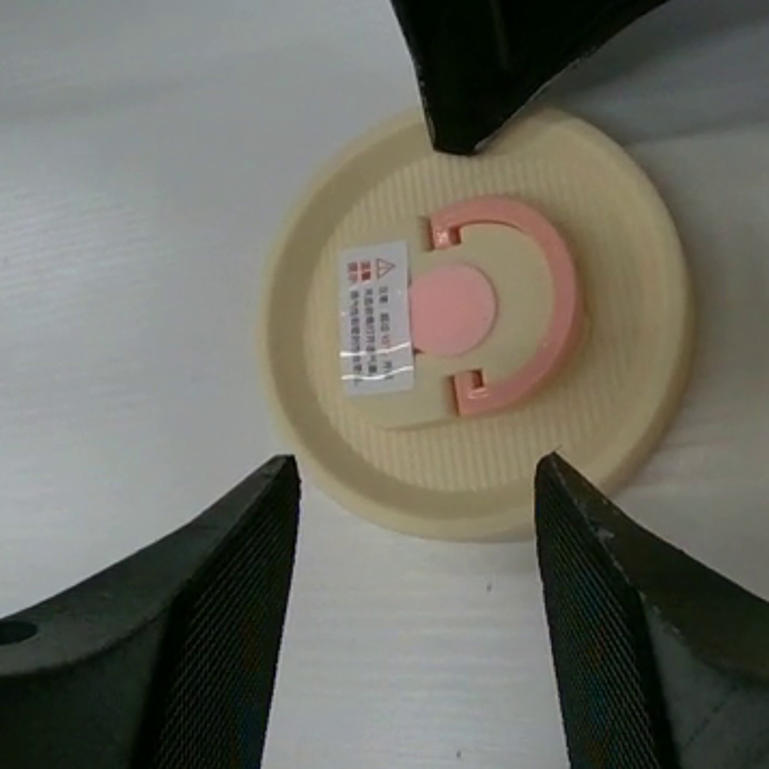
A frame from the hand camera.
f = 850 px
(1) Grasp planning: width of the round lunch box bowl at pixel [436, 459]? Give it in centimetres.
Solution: 11.1
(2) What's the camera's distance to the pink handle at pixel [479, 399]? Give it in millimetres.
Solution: 204
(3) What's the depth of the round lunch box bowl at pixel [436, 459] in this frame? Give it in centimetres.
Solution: 21.0
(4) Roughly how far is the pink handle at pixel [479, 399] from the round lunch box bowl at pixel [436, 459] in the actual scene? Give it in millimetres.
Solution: 19
